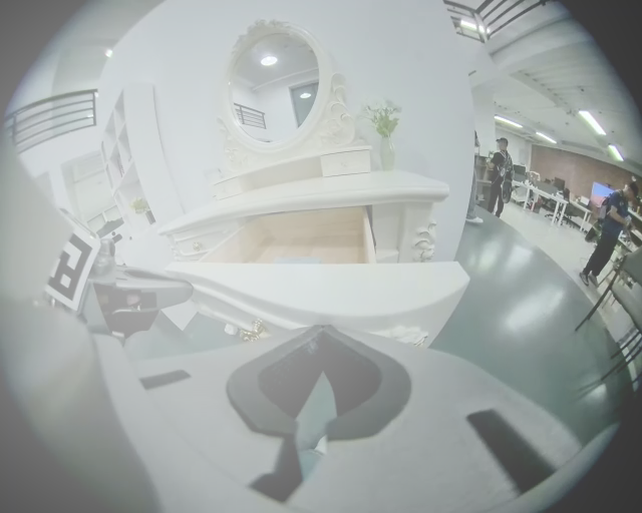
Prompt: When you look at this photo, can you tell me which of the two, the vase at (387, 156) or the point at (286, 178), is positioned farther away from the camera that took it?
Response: point at (286, 178)

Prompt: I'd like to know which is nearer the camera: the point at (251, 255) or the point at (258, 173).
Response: point at (251, 255)

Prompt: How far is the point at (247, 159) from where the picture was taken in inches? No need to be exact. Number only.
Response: 25

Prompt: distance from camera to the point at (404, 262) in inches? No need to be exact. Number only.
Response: 13

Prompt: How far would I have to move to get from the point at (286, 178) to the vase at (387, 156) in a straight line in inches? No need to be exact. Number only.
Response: 17

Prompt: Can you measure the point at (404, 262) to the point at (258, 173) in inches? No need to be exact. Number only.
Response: 27

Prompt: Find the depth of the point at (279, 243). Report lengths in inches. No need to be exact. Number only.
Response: 16

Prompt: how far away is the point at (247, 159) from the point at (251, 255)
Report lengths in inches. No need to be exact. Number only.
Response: 22

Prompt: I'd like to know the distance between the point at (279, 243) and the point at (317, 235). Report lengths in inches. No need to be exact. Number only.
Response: 4

